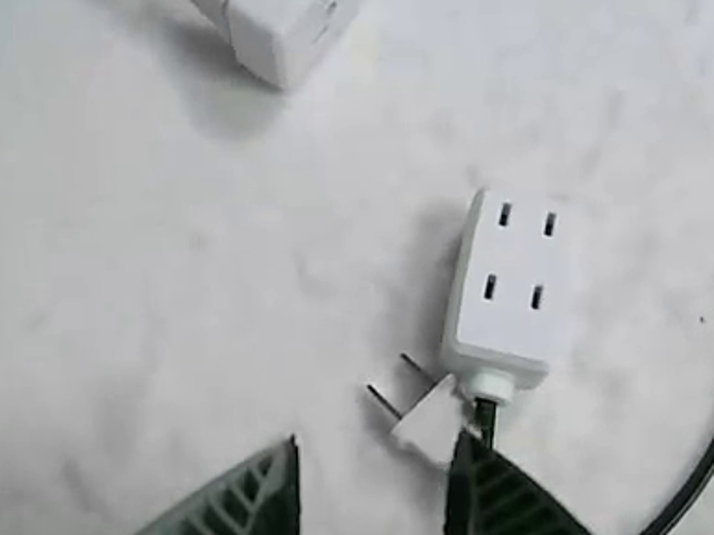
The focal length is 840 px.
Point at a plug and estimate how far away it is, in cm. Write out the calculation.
Location: (509, 293)
Endpoints: (489, 399), (529, 199)
Size in pixels = √((529 − 489)² + (399 − 199)²) = 204 px
True size ≈ 5.0 cm
Depth = focal length × true size / size in pixels = 840 × 5.0 / 204 = 20.6 cm
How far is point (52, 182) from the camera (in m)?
0.221
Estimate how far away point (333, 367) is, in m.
0.208
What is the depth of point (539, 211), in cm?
20.8
